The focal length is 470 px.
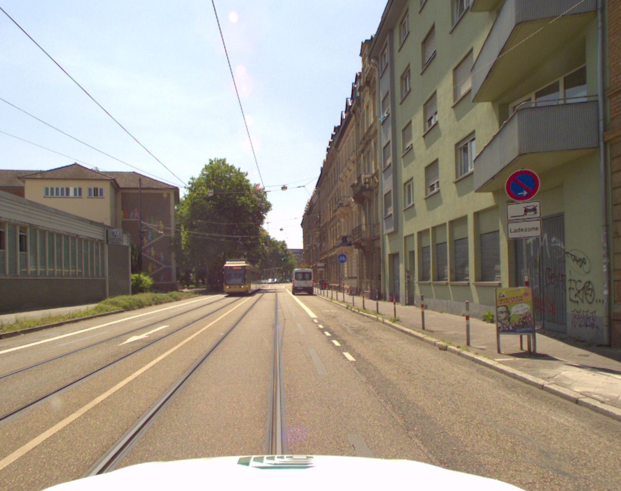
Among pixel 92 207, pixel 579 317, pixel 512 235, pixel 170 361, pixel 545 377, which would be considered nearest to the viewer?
pixel 545 377

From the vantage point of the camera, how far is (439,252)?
20.3m

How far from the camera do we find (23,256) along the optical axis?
23752mm

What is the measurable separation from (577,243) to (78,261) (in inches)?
1156

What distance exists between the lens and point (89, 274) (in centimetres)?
3214

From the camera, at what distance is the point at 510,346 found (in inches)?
402

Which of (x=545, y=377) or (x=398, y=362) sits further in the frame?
(x=398, y=362)

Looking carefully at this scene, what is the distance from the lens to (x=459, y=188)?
17.6 metres

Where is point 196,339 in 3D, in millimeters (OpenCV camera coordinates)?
(-3028, 2433, 11872)

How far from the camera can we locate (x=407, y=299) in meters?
24.4

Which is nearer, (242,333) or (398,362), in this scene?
(398,362)

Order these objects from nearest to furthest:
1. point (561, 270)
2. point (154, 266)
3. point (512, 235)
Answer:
point (512, 235) → point (561, 270) → point (154, 266)

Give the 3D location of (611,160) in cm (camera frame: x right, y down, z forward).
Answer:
(584, -161, 993)

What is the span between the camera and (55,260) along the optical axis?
27.1m

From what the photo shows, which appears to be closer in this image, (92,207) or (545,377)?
(545,377)

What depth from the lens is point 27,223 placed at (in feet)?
79.1

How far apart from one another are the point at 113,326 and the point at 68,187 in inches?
1807

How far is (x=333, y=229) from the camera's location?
50.7 metres

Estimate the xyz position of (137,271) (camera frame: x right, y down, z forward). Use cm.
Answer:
(-1785, 272, 4625)

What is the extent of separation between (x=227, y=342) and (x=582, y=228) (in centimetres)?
844

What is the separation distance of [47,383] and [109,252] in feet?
106

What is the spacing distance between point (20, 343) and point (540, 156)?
44.2 feet

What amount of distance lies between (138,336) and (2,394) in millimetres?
6698
